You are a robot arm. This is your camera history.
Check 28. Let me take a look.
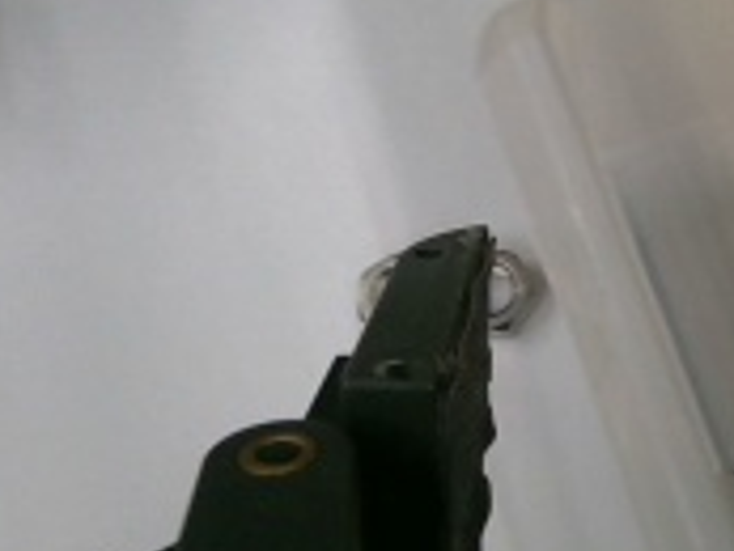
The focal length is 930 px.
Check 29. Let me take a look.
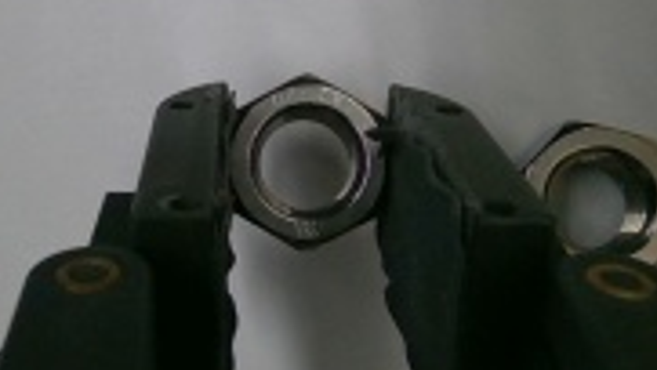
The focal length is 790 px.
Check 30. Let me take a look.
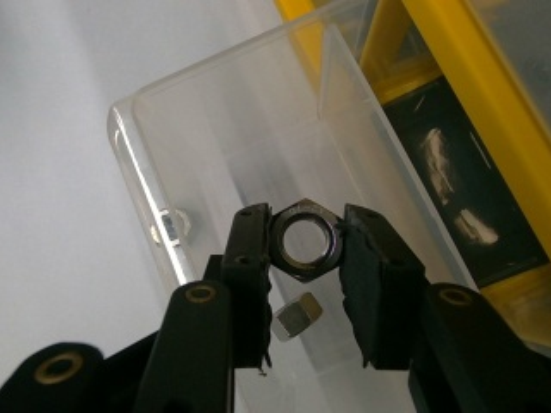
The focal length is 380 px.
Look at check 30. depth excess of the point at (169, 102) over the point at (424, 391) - 5.7 cm
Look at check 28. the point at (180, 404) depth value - 26.0 cm
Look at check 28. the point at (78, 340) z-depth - 27.3 cm
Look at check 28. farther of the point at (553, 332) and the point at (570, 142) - the point at (553, 332)
